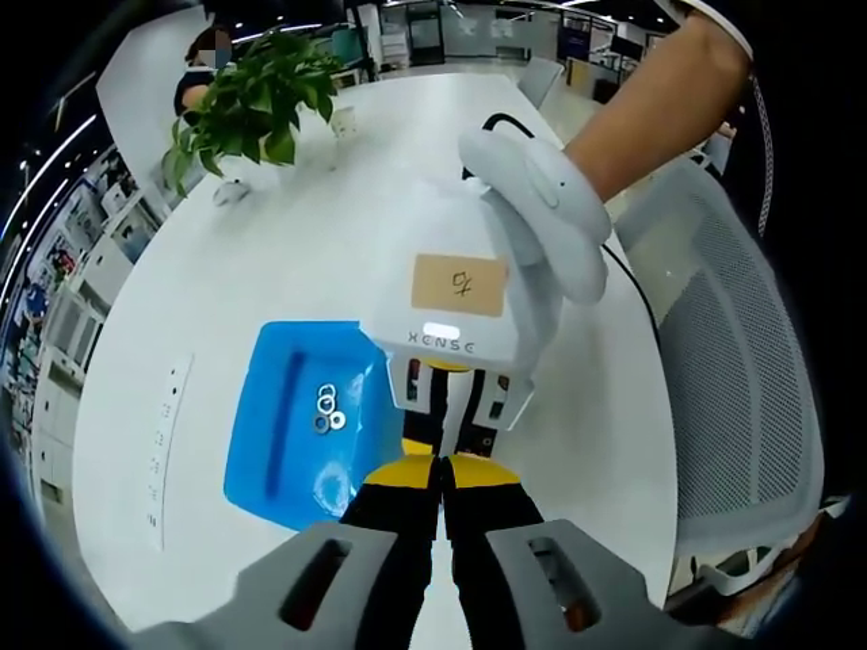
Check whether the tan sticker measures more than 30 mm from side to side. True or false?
false

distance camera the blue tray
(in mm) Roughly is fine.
205

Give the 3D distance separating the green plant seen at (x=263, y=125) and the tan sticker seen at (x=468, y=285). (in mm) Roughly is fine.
535

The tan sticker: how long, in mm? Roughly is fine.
26

